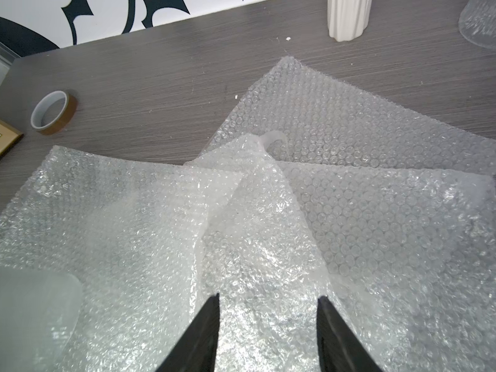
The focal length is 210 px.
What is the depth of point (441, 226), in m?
0.203
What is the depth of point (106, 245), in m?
0.284
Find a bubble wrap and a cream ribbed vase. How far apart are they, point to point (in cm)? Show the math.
Bubble wrap: at (101, 219), depth ≈ 29.7 cm
Cream ribbed vase: at (347, 9), depth ≈ 27.6 cm
Offset across the image ≈ 42.8 cm
Depth offset = 29.7 - 27.6 = 2.1 cm
Total distance = √(offset across the image² + depth offset²) = √(42.8² + 2.1²) = 42.9 cm
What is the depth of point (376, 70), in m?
0.283
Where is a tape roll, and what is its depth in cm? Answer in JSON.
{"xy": [47, 129], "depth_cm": 39.4}
